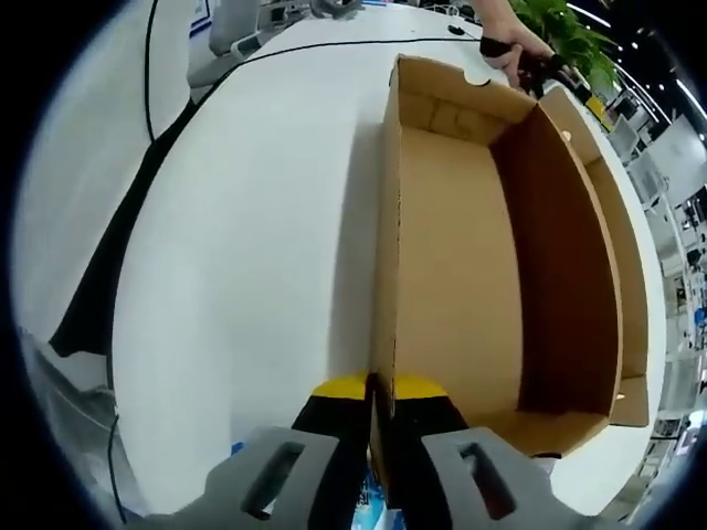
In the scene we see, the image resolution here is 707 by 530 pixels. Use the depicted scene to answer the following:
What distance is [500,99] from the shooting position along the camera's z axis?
0.159 meters

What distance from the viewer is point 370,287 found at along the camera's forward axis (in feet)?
0.552

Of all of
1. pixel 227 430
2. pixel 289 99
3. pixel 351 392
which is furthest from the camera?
pixel 289 99

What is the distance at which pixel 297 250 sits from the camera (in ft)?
0.557

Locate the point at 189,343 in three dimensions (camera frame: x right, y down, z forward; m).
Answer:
(-0.144, 0.060, 0.137)

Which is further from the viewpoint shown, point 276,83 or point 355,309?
point 276,83

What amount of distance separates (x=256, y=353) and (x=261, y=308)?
33mm

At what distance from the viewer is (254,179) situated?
7.24 inches

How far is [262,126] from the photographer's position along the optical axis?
8.09 inches

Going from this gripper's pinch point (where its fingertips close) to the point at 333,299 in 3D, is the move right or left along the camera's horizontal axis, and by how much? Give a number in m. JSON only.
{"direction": "left", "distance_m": 0.038}

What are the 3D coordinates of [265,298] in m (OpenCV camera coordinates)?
(-0.076, 0.021, 0.156)

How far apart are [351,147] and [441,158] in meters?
0.090

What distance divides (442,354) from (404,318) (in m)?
0.040

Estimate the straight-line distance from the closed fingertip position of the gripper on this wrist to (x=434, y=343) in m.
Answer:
0.047

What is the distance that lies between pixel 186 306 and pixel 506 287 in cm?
27.1

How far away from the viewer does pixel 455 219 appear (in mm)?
192

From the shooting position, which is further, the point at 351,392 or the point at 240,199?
the point at 240,199

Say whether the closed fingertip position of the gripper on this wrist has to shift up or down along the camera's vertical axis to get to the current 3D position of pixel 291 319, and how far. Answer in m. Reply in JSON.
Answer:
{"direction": "up", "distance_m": 0.020}

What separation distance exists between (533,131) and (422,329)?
0.226 meters

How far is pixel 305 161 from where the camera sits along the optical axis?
0.639ft

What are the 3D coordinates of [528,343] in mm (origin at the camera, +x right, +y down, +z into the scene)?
(141, 67, 166)

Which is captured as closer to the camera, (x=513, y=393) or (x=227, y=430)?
(x=227, y=430)

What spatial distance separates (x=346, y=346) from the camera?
0.506 feet

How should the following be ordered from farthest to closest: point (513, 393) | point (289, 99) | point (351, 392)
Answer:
point (289, 99) → point (513, 393) → point (351, 392)

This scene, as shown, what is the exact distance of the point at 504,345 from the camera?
164 millimetres

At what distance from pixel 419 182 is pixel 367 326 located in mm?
132

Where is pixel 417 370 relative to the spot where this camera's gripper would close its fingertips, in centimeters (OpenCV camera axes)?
(2.1, 1.7, 2.5)
